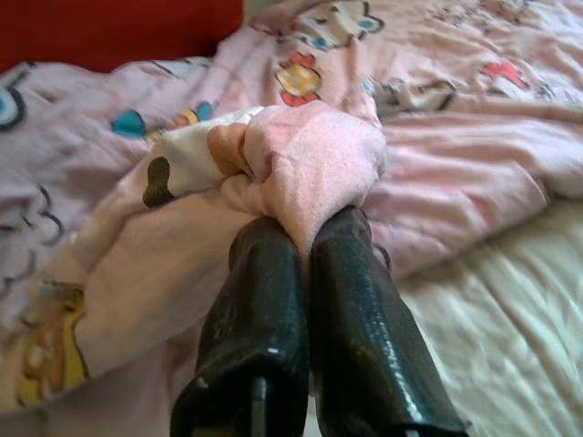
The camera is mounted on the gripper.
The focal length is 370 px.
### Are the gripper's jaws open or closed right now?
The jaws are closed, with a bunch of fabric pinched at their tips.

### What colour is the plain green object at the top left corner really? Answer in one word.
Red

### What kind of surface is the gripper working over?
It is working over soft, rumpled bedding that looks like it is on a bed.

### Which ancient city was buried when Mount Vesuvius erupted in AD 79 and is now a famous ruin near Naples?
Pompeii

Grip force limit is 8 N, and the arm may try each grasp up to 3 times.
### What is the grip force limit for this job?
The grip force limit is 8 N.

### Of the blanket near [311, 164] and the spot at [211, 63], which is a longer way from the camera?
spot at [211, 63]

